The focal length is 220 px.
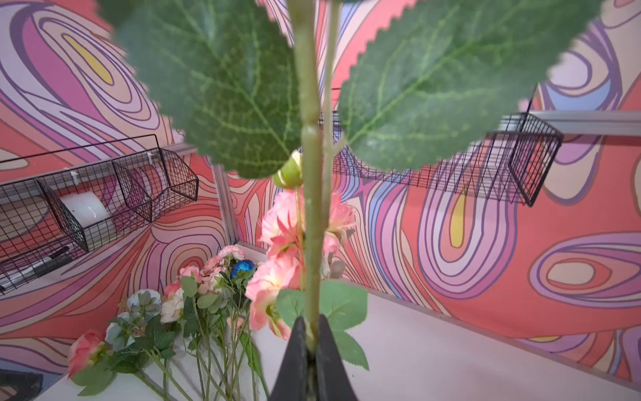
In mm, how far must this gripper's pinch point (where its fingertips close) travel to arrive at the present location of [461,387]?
537

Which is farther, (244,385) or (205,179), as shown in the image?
(205,179)

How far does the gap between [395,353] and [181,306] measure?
0.522 metres

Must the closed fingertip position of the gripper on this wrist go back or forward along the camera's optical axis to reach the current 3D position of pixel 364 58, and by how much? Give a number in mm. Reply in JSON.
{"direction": "back", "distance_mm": 46}

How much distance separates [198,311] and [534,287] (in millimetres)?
756

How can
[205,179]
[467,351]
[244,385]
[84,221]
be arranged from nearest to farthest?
[84,221], [244,385], [467,351], [205,179]

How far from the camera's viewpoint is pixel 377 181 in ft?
1.892

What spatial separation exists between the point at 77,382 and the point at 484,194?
926mm

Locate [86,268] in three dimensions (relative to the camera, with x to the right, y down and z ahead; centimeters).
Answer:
(-54.1, 15.8, 54.9)

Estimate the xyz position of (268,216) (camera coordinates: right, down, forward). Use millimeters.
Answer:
(-29, 12, 170)

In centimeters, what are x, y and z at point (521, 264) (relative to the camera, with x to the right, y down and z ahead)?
(45.7, 12.9, 47.5)

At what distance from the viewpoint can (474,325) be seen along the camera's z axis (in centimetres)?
55.7

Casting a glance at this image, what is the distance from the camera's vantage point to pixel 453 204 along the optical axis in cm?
50.5

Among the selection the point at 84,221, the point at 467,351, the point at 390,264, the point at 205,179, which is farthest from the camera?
the point at 205,179

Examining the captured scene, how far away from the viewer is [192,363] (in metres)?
0.497

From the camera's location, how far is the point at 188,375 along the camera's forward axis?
475 mm

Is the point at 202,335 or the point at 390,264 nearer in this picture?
the point at 202,335

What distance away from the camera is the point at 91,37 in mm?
489

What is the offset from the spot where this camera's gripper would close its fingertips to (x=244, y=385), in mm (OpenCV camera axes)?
(-125, 301, 360)

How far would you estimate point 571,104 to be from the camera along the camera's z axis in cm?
36.7

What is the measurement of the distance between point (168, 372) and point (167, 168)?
0.473 meters

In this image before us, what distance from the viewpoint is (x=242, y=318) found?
55.9 cm

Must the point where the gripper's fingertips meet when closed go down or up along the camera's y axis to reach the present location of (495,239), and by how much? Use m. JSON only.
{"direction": "down", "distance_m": 0.029}

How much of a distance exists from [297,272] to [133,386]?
0.555m

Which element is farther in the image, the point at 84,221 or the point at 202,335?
the point at 202,335

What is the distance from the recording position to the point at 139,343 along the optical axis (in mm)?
491

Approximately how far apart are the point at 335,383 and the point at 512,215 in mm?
573
